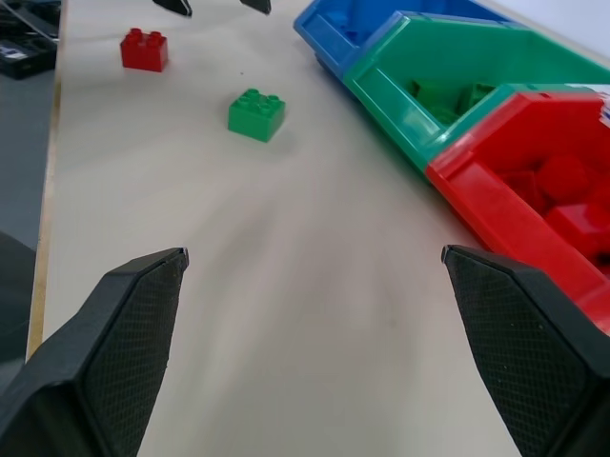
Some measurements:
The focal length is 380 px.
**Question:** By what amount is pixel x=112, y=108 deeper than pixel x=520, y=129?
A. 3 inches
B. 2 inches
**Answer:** B

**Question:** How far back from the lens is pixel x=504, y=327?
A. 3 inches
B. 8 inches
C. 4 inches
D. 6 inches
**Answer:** A

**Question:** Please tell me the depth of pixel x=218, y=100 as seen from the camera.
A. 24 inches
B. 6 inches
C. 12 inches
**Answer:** C

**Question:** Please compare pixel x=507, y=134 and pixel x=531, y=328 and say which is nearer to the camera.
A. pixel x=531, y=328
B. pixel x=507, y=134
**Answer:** A

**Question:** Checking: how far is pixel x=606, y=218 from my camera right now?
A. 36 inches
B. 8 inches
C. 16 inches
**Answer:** B

